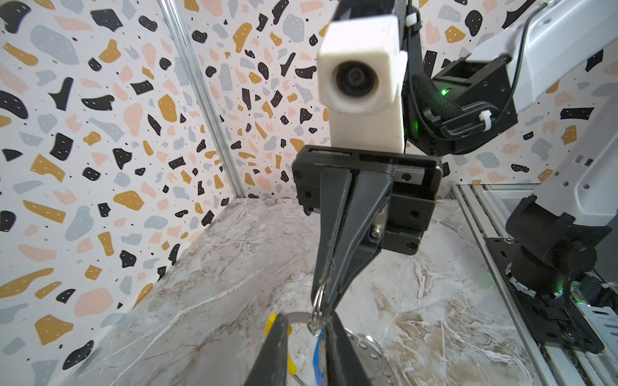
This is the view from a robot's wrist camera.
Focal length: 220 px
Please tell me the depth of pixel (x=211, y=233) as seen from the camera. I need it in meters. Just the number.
0.662
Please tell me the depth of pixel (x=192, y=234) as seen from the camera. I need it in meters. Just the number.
0.674
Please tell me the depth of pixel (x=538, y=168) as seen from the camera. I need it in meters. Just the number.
0.559
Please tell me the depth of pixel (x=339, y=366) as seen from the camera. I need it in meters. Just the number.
0.064
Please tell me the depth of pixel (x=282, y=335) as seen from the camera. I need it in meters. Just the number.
0.078
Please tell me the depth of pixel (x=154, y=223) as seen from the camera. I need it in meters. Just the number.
0.559
